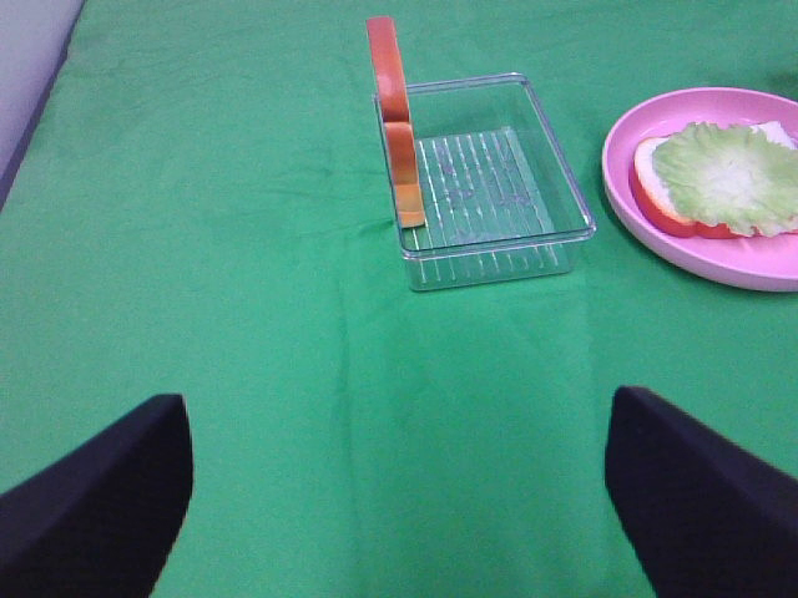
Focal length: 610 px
Question: Estimate how much forward motion is left before the fingertips come level with the plate near (757,262).
Options: 31.0cm | 64.8cm | 135.4cm
Answer: 31.0cm

Question: Determine the left-right offset of the plate near (757,262) from the fingertips.
Options: left: 26.1cm | right: 26.1cm
Answer: right: 26.1cm

